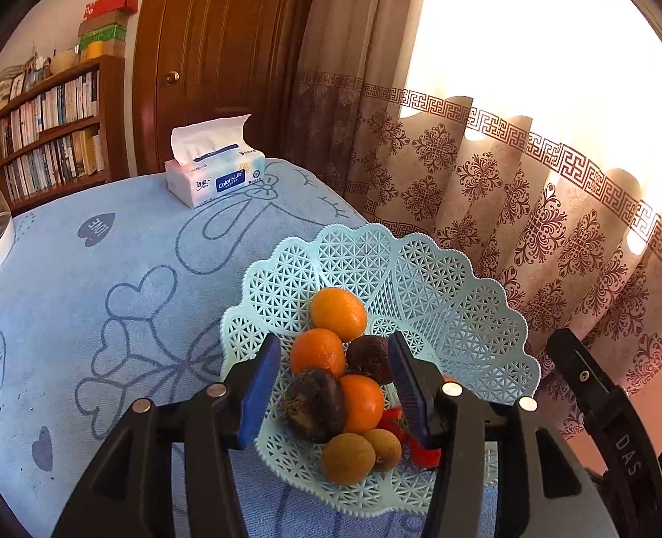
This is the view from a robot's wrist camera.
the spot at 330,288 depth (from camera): 19.5 centimetres.
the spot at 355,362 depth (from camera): 16.0 centimetres.
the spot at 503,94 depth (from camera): 38.3 centimetres.
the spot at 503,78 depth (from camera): 37.9 centimetres.
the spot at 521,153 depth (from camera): 42.7 centimetres.
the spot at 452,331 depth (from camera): 20.8 centimetres.
